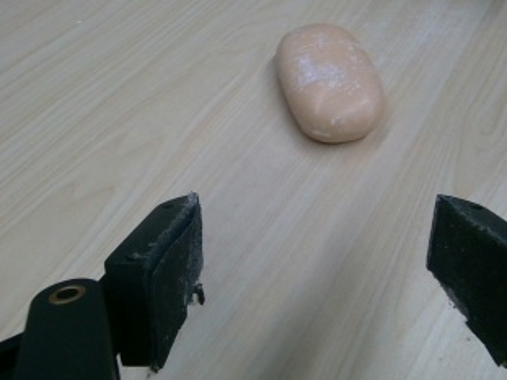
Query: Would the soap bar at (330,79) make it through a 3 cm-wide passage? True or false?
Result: False.
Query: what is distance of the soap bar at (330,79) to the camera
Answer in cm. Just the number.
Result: 20.0
